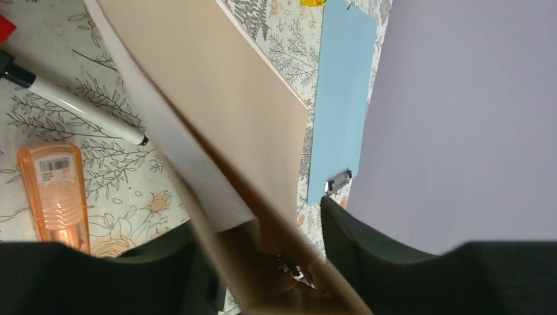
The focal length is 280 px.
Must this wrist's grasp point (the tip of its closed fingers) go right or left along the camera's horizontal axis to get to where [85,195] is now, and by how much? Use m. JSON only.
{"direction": "left", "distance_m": 0.117}

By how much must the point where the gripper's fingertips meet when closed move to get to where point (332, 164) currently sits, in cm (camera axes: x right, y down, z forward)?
(9.6, -1.2, 35.2)

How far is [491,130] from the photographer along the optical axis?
1.780 feet

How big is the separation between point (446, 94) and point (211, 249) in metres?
0.644

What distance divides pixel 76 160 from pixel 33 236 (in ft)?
0.168

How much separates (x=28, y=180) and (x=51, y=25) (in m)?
0.083

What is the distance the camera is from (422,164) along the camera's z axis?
1.989 feet

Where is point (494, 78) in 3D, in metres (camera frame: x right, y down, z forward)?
(0.417, -0.160, 0.543)

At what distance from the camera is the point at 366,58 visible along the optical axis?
52.6 centimetres

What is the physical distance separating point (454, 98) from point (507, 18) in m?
0.167

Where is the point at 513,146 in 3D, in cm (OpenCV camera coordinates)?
(43.8, -2.6, 52.4)

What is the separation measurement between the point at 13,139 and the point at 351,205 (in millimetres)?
636

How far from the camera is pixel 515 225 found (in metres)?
0.520

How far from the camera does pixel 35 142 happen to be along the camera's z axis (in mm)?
154

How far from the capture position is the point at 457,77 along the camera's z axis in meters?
0.576

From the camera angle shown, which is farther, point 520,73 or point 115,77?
point 520,73

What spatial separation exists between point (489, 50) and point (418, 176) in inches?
11.12

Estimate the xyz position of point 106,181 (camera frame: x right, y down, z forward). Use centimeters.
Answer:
(-11.7, 1.4, 18.9)

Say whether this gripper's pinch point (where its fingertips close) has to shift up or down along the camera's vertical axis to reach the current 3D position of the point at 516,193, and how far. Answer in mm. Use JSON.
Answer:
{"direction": "down", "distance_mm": 42}

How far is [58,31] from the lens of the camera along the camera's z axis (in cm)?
15.2

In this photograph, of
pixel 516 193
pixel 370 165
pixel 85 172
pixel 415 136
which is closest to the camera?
pixel 85 172

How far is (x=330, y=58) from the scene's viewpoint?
41.4cm

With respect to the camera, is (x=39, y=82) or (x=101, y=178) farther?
(x=101, y=178)

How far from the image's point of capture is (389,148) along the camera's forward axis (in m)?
0.642

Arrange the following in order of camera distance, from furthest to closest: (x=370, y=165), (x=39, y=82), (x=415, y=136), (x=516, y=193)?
(x=370, y=165) > (x=415, y=136) > (x=516, y=193) > (x=39, y=82)

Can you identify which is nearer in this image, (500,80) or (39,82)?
(39,82)

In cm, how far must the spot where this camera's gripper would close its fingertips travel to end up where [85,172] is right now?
12.5
